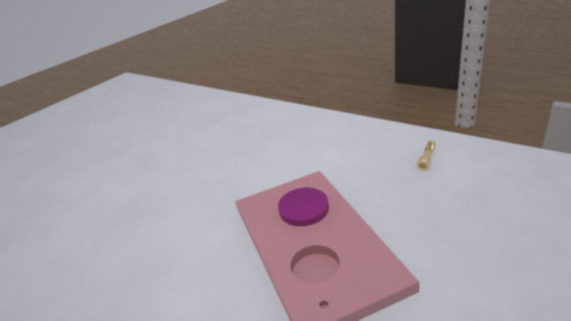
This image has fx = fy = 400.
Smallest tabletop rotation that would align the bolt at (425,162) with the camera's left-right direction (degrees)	62
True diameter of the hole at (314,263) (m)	0.04
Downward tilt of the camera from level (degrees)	33
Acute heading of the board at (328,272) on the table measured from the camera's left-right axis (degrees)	68
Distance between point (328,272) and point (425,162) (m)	0.15
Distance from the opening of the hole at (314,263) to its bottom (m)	0.01
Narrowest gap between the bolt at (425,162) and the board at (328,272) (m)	0.08
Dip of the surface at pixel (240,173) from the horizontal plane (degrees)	0
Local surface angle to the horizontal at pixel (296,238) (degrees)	0
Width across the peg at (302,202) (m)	0.04
